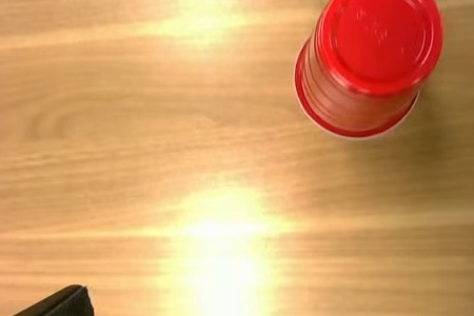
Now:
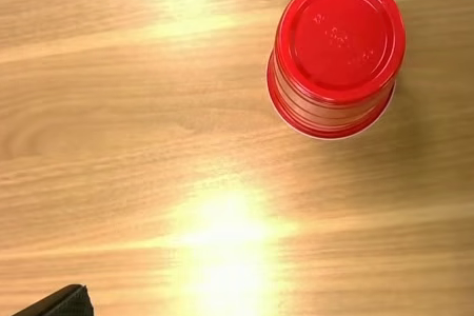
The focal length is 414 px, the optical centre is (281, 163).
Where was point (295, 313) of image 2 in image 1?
[308, 309]
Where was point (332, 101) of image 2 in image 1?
[369, 93]
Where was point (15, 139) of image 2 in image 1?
[42, 121]
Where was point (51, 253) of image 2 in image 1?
[69, 236]
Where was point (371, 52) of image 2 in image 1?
[409, 48]
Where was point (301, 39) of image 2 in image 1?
[343, 32]
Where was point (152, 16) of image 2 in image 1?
[186, 9]
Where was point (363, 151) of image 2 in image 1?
[386, 151]
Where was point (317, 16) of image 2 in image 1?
[359, 11]
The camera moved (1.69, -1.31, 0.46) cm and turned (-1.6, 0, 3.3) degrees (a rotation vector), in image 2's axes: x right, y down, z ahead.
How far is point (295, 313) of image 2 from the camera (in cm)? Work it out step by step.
Match in image 1: (308, 309)
Lens distortion: small
Without the rotation = (308, 309) rotated by (1.6, 0, -3.3) degrees = (316, 294)
Parallax in x = 316 - 295 = 21 px
Pixels from centre = 316 - 281 = 35 px
Depth = (focal length * move right - pixels from centre * move ahead) / parallax = (414 * 1.69 - 35 * 0.46) / 21 = (699.66 - 16.1) / 21 = 683.56 / 21 = 32.6 cm
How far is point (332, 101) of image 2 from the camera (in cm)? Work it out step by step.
Match in image 1: (369, 93)
Lens distortion: small
Without the rotation = (369, 93) rotated by (1.6, 0, -3.3) degrees = (365, 76)
Parallax in x = 365 - 332 = 33 px
Pixels from centre = 365 - 281 = 84 px
Depth = (focal length * move right - pixels from centre * move ahead) / parallax = (414 * 1.69 - 84 * 0.46) / 33 = (699.66 - 38.64) / 33 = 661.02 / 33 = 20.0 cm
